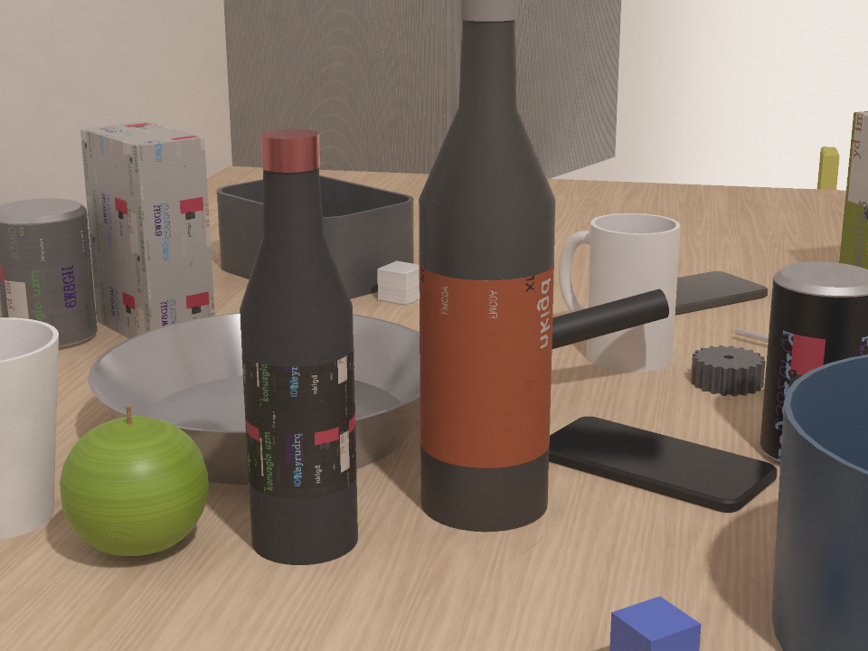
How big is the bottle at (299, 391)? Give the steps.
Real size ~ 23.4 cm
Edge pixels: (288, 129), (307, 564)
Apparent size = sqrt((307 - 288)**2 + (564 - 129)**2) = 435 px
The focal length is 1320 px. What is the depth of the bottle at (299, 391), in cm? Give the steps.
Distance = focal length * real size / apparent size = 1320 * 23.4 / 435 = 71.0 cm
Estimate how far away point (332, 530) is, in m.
0.717
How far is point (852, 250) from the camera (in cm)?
114.8
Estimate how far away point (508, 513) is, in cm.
75.2
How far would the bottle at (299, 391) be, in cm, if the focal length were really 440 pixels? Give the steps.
Distance = focal length * real size / apparent size = 440 * 23.4 / 435 = 23.7 cm
